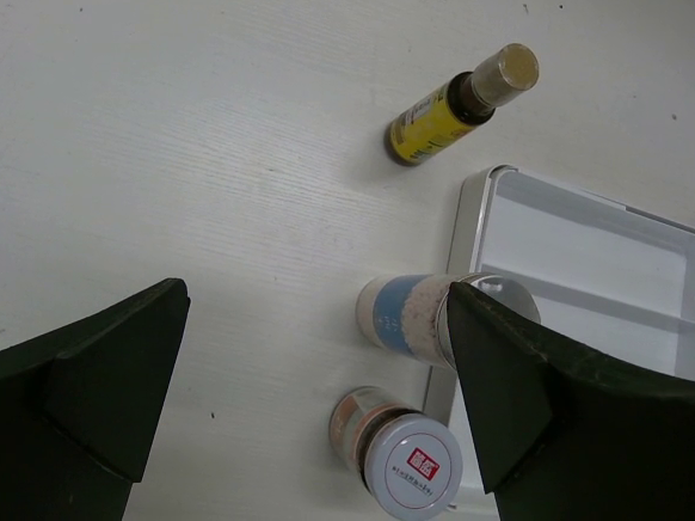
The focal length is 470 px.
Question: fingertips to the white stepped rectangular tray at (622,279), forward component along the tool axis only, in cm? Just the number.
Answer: 17.5

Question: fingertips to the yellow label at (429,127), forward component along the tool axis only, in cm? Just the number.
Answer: 19.0

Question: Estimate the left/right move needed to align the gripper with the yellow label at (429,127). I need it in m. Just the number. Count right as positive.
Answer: 0.073

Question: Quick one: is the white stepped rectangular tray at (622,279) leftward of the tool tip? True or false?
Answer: False

